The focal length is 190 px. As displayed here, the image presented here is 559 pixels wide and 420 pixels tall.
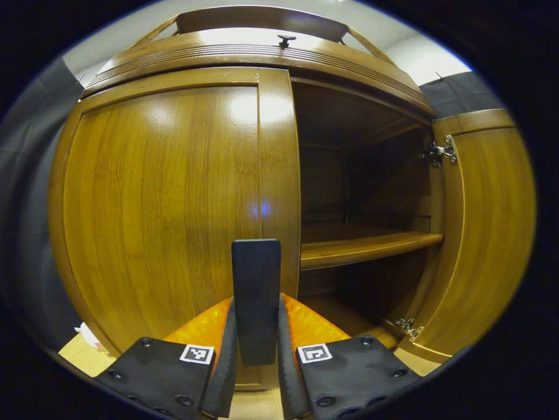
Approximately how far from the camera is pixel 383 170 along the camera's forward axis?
1.182 feet

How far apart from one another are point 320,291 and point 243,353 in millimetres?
516

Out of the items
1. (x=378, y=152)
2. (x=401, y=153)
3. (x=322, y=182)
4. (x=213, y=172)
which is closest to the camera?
(x=213, y=172)

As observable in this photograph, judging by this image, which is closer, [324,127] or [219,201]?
[219,201]

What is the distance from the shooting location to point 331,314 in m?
0.42

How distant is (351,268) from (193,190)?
0.50 metres

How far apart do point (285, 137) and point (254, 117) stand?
0.03m

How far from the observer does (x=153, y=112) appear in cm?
11.9

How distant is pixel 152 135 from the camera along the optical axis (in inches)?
4.78

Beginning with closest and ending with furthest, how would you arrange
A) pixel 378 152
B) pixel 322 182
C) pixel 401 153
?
1. pixel 401 153
2. pixel 378 152
3. pixel 322 182

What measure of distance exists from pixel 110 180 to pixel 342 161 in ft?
1.76

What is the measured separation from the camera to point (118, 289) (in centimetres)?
11.6

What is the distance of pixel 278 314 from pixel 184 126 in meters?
0.18

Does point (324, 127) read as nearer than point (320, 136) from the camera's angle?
Yes

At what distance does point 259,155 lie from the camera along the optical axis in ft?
0.47

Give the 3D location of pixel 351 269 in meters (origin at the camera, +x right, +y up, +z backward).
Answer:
(0.218, -0.193, -0.495)

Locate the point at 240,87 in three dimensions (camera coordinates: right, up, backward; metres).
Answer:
(-0.031, 0.131, -0.137)

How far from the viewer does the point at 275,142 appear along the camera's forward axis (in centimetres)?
14.4

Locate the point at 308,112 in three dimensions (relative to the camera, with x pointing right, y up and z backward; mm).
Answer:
(50, 168, -250)

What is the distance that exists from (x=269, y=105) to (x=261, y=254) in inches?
5.47

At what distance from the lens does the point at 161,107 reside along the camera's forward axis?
120 millimetres

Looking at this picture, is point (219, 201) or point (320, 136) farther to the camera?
point (320, 136)

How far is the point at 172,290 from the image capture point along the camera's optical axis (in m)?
0.13
